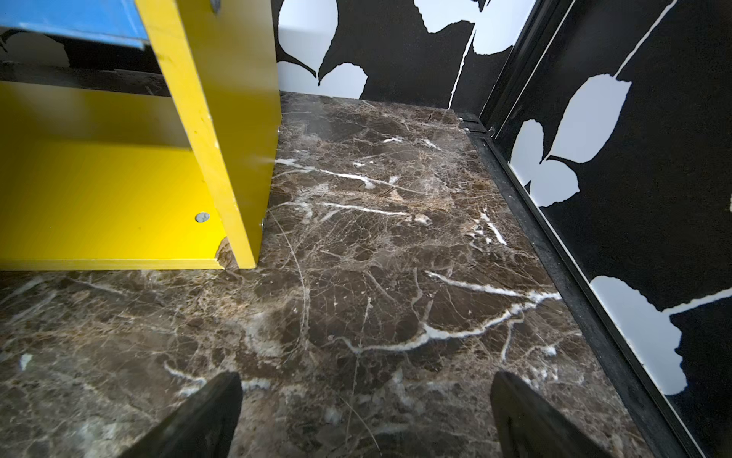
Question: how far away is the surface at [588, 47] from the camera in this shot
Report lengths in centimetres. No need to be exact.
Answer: 30 centimetres

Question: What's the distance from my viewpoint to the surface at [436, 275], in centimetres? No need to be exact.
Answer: 21 centimetres

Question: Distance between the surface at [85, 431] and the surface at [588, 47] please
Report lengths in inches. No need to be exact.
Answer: 21 inches

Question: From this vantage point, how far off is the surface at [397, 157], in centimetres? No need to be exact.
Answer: 30 centimetres

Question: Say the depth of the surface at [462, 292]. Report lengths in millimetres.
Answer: 207 millimetres

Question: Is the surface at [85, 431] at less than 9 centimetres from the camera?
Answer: no

